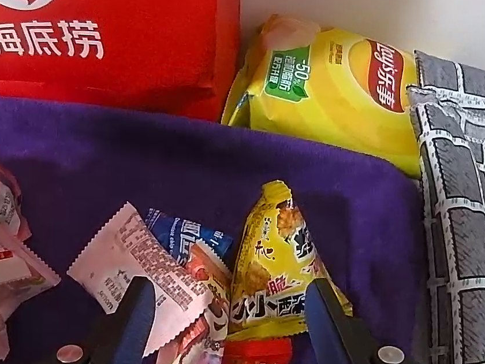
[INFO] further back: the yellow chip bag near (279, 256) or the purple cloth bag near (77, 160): The purple cloth bag
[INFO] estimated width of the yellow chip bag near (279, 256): 43 millimetres
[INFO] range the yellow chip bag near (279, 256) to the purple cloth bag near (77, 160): 158 millimetres
